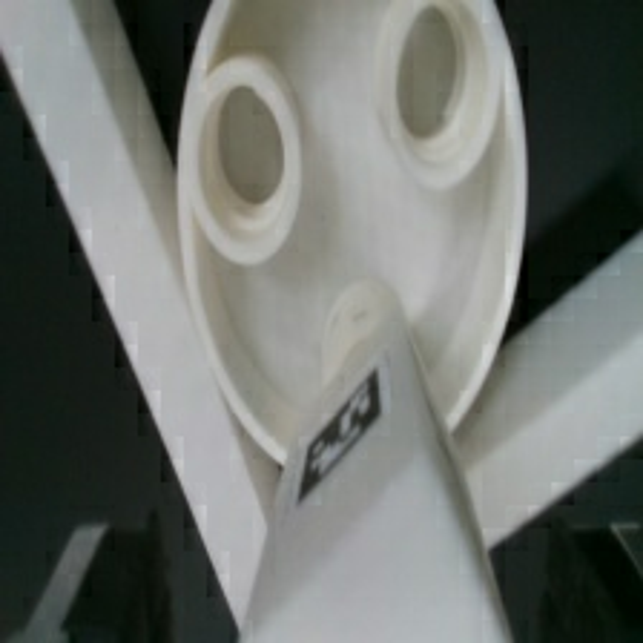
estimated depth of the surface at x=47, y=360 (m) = 0.167
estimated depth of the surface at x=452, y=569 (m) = 0.070
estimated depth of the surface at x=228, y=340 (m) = 0.155
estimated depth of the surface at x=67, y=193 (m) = 0.128
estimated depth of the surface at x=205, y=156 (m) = 0.136
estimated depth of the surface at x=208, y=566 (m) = 0.191
